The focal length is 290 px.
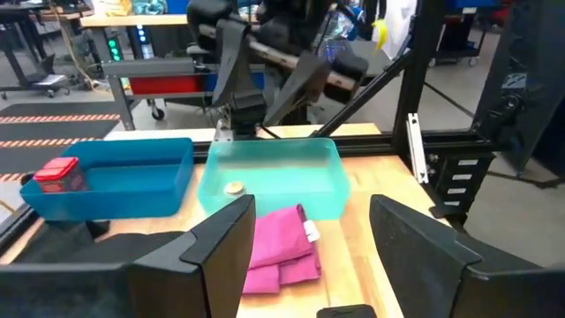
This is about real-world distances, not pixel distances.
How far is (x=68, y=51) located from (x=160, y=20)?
2.857m

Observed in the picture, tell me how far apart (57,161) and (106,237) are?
0.177 metres

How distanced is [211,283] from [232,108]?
0.543 metres

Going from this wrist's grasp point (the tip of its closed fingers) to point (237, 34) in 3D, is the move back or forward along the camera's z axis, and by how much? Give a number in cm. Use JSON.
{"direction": "forward", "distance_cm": 15.6}

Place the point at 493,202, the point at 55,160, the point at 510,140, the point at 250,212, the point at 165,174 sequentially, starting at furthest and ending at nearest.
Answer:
1. the point at 493,202
2. the point at 510,140
3. the point at 165,174
4. the point at 55,160
5. the point at 250,212

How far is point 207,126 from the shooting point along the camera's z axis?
2694mm

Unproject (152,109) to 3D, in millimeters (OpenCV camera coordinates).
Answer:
(-1323, -518, 2847)

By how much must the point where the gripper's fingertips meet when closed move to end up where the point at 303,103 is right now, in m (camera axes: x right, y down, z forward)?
(0.009, -0.078, 0.183)

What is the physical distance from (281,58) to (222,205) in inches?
10.50

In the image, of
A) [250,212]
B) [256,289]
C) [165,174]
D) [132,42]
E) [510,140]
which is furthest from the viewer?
[132,42]

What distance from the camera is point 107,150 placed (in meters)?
0.620

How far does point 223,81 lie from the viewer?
0.260m

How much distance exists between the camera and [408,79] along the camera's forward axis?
22.89 inches

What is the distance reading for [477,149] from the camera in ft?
2.227

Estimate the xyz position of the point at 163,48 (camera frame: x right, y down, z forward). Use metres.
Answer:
(-1.035, -0.972, 2.433)

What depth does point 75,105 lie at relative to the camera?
10.805ft

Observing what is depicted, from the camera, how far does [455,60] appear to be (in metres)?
4.421

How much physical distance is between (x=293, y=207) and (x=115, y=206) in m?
0.308

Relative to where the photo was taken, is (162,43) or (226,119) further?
(162,43)

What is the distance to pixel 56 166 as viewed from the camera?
50.0 cm

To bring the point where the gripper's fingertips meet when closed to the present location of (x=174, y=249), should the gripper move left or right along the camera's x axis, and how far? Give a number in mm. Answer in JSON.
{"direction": "left", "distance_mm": 35}

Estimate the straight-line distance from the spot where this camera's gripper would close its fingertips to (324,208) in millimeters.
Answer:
380

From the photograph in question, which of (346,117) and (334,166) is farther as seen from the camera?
(346,117)

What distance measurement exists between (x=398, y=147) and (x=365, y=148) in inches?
3.02

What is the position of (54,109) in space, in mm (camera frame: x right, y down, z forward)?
(-2602, -585, 3196)

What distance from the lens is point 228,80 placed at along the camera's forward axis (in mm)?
262

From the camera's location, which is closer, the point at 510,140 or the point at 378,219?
the point at 378,219
